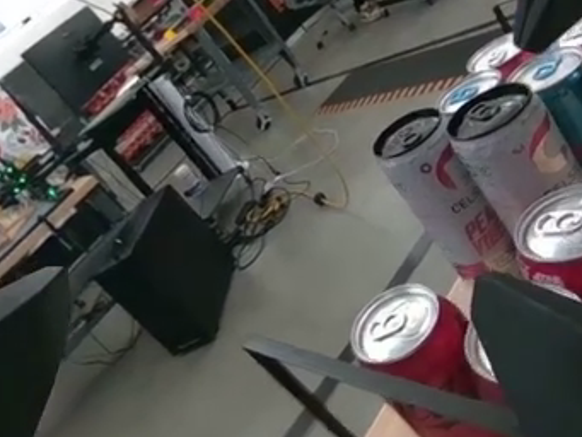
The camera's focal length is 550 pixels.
**Question:** Please compute the straight-line distance between the spot at pixel (5, 122) and the spot at pixel (248, 419). Measure in centimetres. Roughly is fine. Leave out the unit.
**Answer:** 307

**Question:** Depth of the spot at pixel (154, 99) from the viewer (centimetres)? Roughly is fine. Leave out the unit.
**Answer:** 335

**Question:** Which one is more distant from the lens: the spot at pixel (289, 86) or the spot at pixel (248, 419)?
**Answer:** spot at pixel (289, 86)

**Question:** How much more remote from the camera is the spot at pixel (308, 200) than the spot at pixel (338, 332) (centimetres)? Roughly is fine. Leave out the unit.
**Answer:** 92

**Question:** Tell me the distance between the spot at pixel (338, 332) and the spot at pixel (308, 200). Measure in centimetres. Roughly is fine. Leave out the unit.
**Answer:** 105

